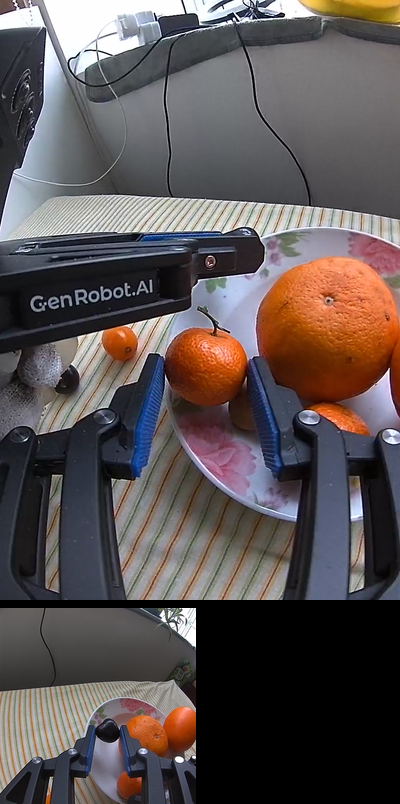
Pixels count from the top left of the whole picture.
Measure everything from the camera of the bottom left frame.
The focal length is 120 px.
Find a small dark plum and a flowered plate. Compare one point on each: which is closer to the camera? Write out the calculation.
Small dark plum: pixel (107, 733), depth ≈ 11.5 cm
Flowered plate: pixel (108, 708), depth ≈ 18.3 cm
Comparison: 11.5 < 18.3
Closer: small dark plum
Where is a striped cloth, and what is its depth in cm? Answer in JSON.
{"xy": [12, 716], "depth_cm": 13.8}
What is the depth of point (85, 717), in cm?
19.3
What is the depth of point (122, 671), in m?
0.533
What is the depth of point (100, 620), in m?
0.306
